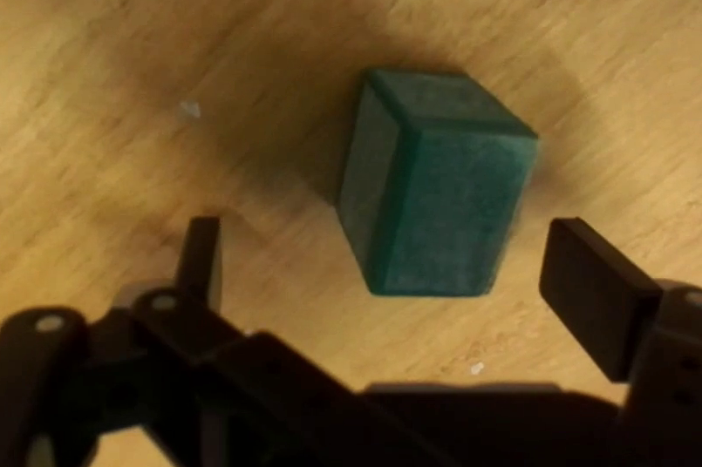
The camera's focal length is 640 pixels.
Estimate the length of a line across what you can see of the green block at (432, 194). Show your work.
Actual size ≈ 5.3 cm
Opposite edges: (409, 296), (460, 75)
Apparent size = √((460 - 409)² + (296 - 75)²) = 227 px
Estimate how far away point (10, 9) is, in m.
0.133
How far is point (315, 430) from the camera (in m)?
0.078
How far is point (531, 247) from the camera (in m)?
0.185
